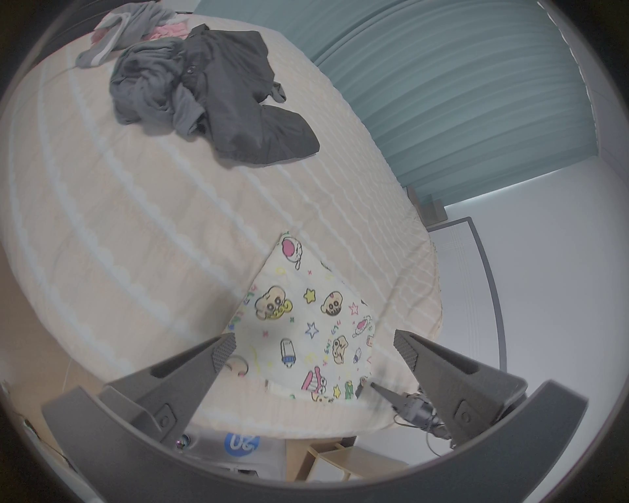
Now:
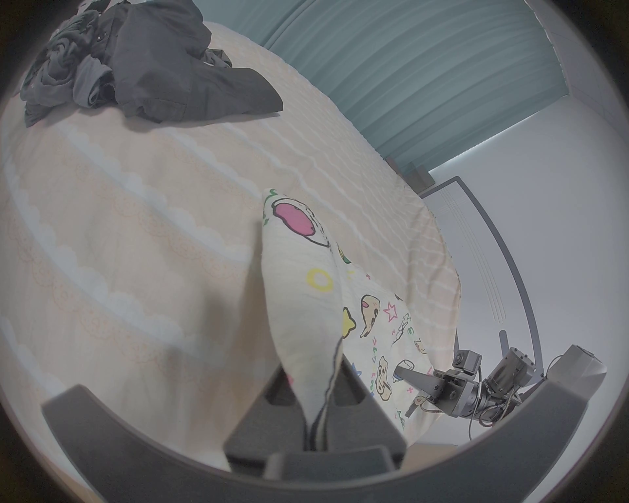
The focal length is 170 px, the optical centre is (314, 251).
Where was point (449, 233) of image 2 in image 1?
[448, 268]
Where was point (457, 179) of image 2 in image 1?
[468, 220]
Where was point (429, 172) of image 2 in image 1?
[445, 207]
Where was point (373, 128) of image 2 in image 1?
[400, 156]
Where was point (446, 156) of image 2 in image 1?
[464, 195]
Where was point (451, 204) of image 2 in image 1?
[457, 242]
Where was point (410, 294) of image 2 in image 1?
[386, 310]
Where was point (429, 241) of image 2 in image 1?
[422, 272]
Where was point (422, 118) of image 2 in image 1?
[448, 156]
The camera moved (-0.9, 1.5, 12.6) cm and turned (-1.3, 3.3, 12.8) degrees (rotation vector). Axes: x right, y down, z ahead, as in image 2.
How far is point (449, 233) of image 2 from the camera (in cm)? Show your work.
In image 1: (448, 268)
Lens distortion: too large to triangulate
Estimated depth ≈ 97.1 cm
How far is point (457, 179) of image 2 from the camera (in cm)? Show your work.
In image 1: (468, 220)
Lens distortion: too large to triangulate
Estimated depth ≈ 107.6 cm
